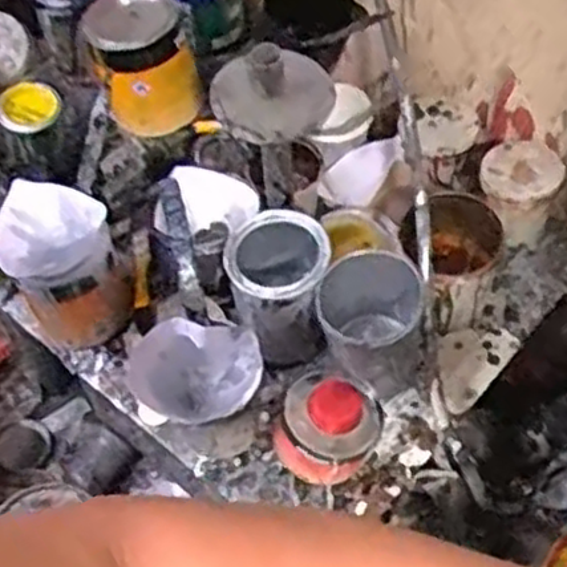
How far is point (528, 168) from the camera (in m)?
1.011
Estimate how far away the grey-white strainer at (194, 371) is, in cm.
87.5
